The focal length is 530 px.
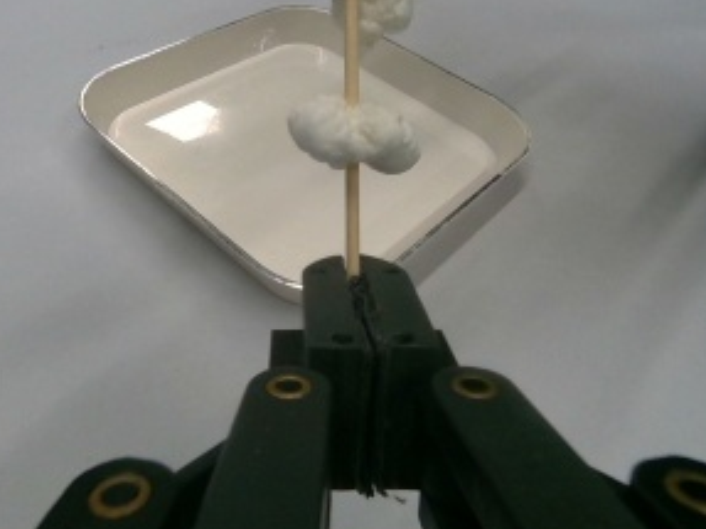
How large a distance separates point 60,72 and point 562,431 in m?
0.256

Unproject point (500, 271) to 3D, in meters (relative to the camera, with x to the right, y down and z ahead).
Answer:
(0.054, 0.003, 0.206)

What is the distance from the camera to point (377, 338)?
83 mm

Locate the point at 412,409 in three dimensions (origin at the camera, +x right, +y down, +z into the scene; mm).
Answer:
(8, 21, 78)

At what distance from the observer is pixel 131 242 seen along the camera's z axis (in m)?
0.182

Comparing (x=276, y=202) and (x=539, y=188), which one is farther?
(x=539, y=188)

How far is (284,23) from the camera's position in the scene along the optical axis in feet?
0.907

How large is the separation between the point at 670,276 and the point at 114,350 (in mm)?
207

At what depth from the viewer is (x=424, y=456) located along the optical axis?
3.02 inches

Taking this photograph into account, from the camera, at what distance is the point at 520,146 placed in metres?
0.236

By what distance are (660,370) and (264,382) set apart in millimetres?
165

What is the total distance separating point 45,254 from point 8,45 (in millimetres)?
144

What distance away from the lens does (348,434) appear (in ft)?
0.258

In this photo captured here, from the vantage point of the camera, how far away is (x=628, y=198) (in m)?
0.250

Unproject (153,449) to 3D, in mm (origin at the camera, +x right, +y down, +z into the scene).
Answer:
(-54, 50, 138)

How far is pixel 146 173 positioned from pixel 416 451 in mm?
145

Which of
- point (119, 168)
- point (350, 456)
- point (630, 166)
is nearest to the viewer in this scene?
point (350, 456)

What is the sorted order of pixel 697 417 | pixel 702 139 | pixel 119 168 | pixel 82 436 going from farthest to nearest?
pixel 702 139 → pixel 119 168 → pixel 697 417 → pixel 82 436

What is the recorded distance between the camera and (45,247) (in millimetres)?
173

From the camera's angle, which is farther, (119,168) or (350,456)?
(119,168)

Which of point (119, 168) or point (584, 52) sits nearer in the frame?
point (119, 168)

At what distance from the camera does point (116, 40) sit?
0.263 meters

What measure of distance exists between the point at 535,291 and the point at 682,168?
128mm
